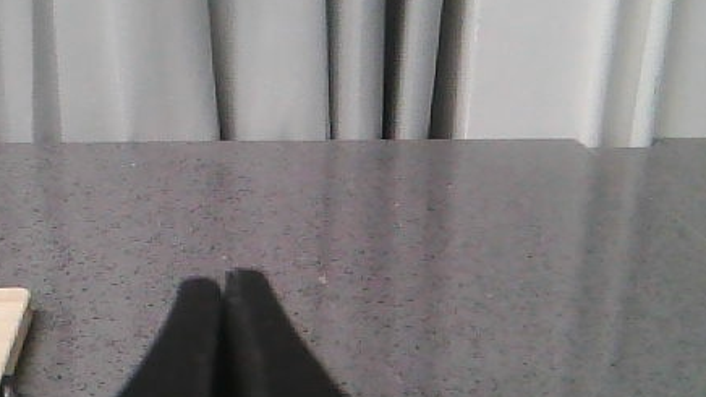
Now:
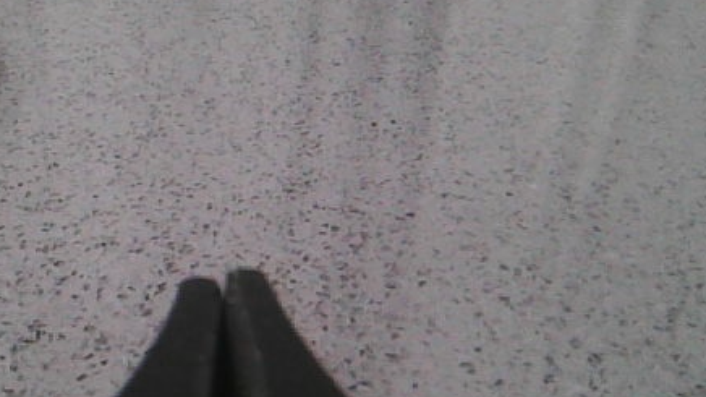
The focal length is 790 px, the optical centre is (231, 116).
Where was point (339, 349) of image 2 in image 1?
out of view
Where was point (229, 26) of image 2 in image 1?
hidden
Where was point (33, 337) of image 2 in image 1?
out of view
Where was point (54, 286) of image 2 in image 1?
out of view
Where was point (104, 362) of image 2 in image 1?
out of view
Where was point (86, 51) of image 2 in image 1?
out of view
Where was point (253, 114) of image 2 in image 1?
out of view
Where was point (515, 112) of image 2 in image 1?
out of view
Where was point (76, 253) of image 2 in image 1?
out of view
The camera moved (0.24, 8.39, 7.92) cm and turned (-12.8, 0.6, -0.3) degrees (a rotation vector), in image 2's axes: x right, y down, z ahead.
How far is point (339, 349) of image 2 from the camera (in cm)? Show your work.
In image 1: out of view, so can't triangulate
Depth by eye ≈ 19.7 cm
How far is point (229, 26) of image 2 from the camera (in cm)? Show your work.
In image 1: hidden, so can't triangulate
Depth by eye ≈ 36.7 cm
